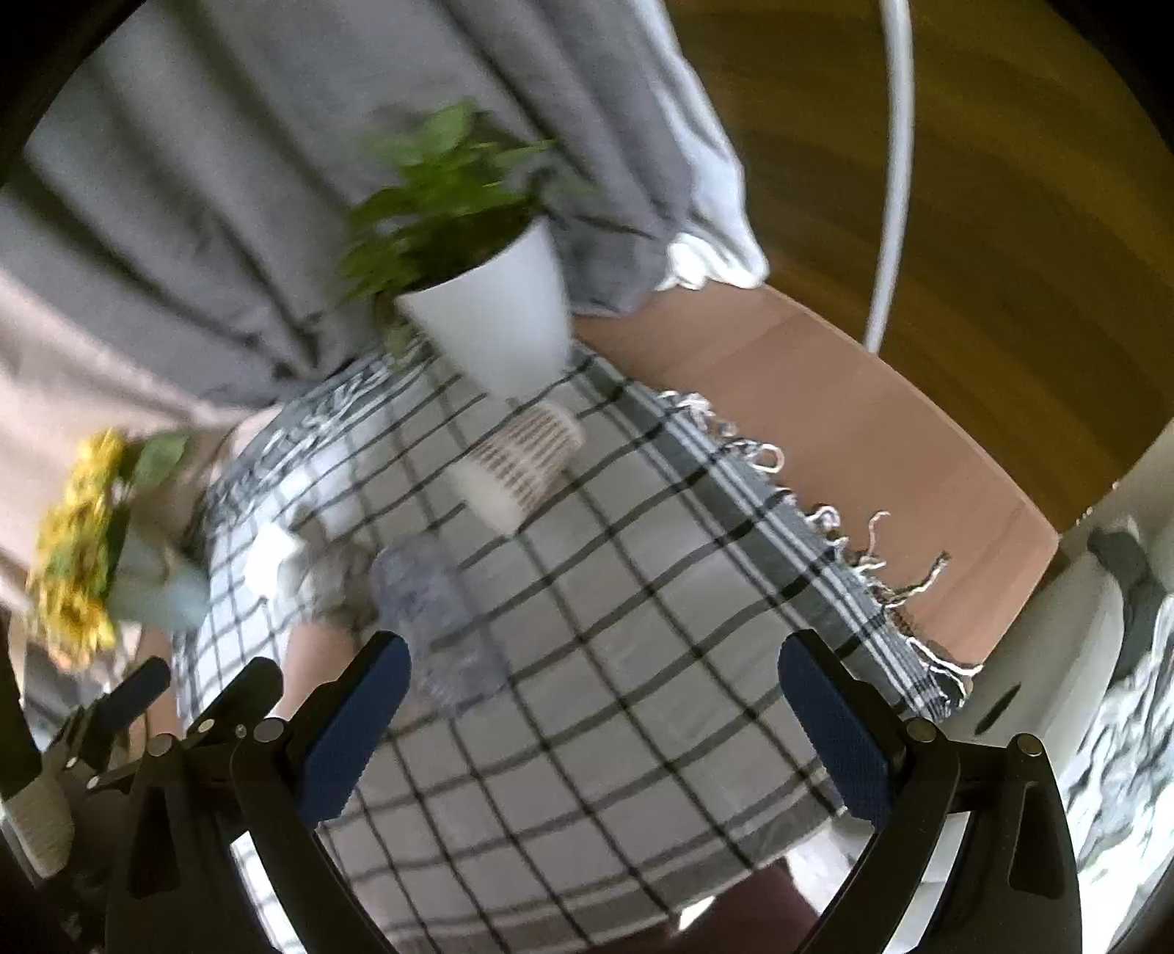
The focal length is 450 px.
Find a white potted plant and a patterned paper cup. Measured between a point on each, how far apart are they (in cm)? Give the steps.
White potted plant: pixel (454, 243), depth ≈ 30.6 cm
Patterned paper cup: pixel (503, 478), depth ≈ 31.0 cm
Offset across the image ≈ 19.7 cm
Depth offset = 31.0 - 30.6 = 0.4 cm
Straight-line distance = √(offset across the image² + depth offset²) = √(19.7² + 0.4²) = 19.7 cm
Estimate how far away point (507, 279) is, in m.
0.310
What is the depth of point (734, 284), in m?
0.436
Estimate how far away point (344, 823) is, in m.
0.265
